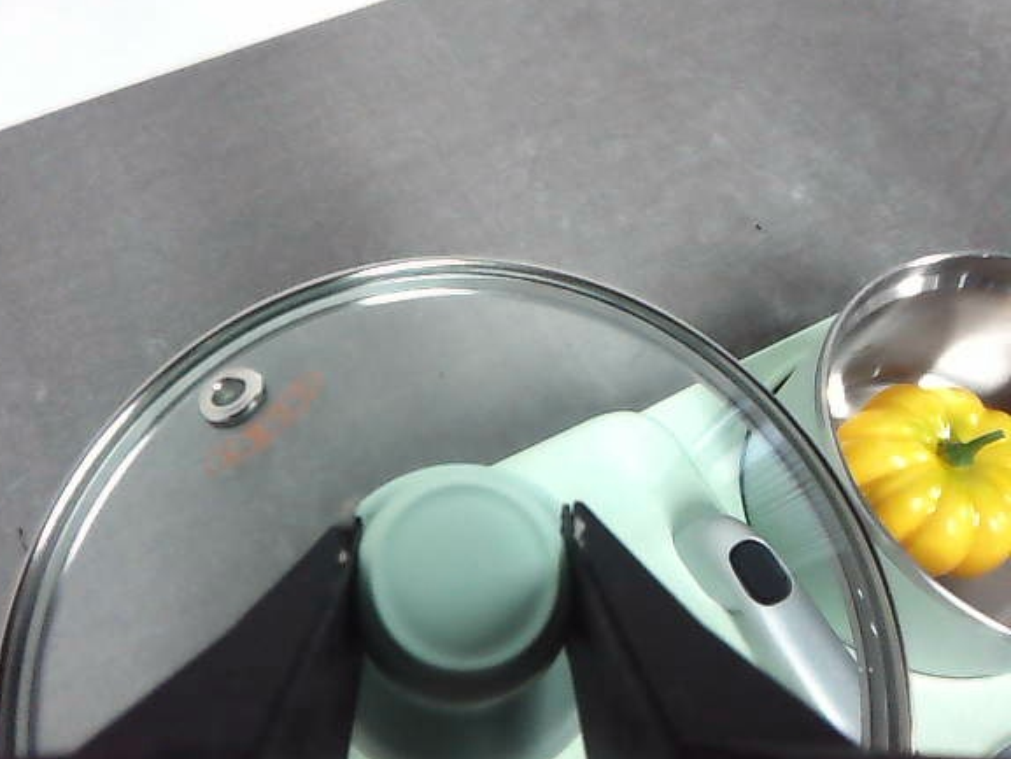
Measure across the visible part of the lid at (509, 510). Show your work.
Physical span ≈ 15.5 cm
Edge pixels: (53, 510), (848, 510)
Apparent span = 848 − 53 = 795 px
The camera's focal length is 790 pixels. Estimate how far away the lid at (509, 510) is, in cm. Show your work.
Distance from the camera = focal length × physical span ÷ apparent span = 790 × 15.5 ÷ 795 = 15.4 cm
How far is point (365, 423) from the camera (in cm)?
16.8
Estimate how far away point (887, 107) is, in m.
0.549
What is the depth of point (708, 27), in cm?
58.2
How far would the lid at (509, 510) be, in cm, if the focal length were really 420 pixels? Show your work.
Distance from the camera = focal length × physical span ÷ apparent span = 420 × 15.5 ÷ 795 = 8.2 cm
